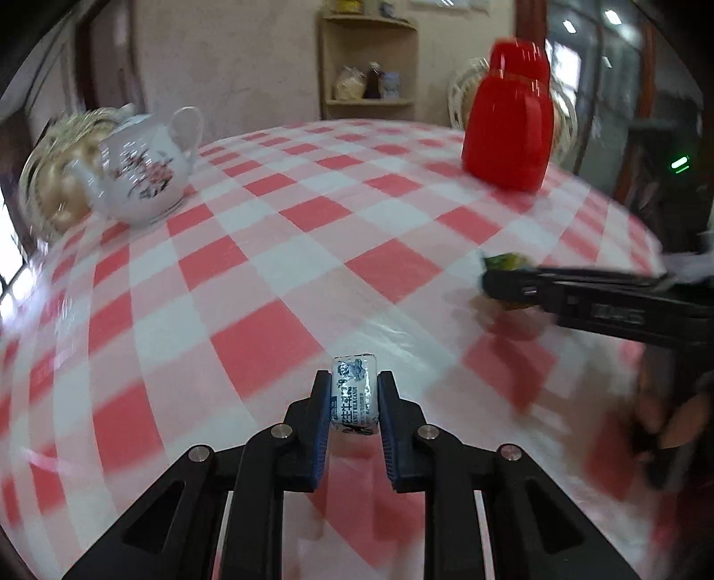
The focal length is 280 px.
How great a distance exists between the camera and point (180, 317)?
17.0cm

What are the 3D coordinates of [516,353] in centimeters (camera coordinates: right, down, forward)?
(10.4, 2.9, 15.1)

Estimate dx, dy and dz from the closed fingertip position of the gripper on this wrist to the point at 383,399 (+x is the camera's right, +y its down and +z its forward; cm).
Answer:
(1.1, -0.2, -3.6)

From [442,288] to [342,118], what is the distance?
0.929 m

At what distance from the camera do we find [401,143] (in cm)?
43.3

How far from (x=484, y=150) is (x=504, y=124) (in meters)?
0.051

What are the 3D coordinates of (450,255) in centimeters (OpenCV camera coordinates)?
(8.0, -4.2, 21.2)

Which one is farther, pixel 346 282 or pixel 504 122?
pixel 504 122

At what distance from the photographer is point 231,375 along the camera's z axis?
0.467 ft

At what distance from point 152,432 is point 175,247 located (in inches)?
7.30

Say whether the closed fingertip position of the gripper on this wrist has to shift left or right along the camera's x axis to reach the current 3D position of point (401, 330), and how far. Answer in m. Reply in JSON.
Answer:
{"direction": "right", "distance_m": 0.030}

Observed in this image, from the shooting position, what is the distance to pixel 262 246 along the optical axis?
22.1cm

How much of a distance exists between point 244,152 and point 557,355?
551mm

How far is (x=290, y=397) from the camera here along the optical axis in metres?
0.135

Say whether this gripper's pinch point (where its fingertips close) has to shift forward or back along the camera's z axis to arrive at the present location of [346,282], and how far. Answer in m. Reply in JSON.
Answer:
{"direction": "forward", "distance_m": 0.061}

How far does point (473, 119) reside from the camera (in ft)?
0.945

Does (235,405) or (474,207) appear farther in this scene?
(474,207)

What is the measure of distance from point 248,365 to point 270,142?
0.494 meters

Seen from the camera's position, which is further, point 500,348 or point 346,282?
point 346,282

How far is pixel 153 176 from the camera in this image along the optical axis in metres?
0.230

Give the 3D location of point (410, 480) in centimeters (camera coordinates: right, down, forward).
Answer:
(1.5, 4.5, 6.1)

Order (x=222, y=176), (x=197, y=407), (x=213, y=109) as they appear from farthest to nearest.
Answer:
1. (x=213, y=109)
2. (x=222, y=176)
3. (x=197, y=407)

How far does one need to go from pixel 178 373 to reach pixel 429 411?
14.7 cm

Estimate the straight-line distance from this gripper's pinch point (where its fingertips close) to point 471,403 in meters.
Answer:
0.066

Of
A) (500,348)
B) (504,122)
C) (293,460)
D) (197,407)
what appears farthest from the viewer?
(504,122)

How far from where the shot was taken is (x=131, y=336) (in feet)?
0.516

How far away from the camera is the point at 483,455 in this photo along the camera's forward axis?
0.216 ft
